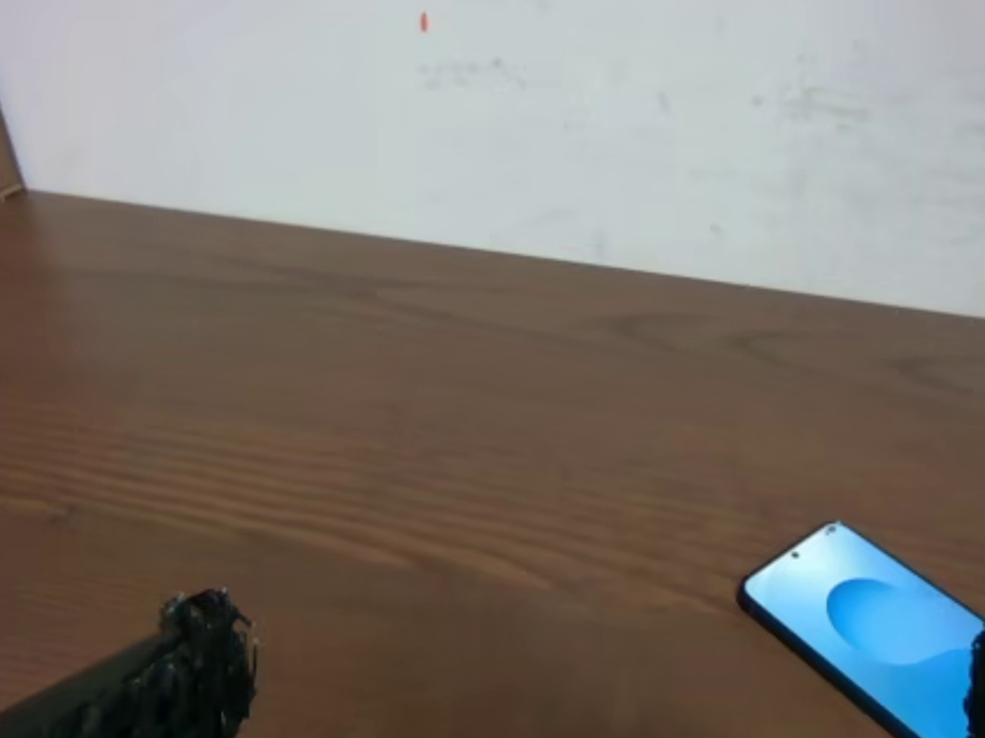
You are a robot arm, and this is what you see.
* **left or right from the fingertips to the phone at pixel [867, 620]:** Right.
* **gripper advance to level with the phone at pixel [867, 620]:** 17.2 cm.
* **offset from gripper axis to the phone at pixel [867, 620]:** 11.0 cm to the right; 15.0 cm down.
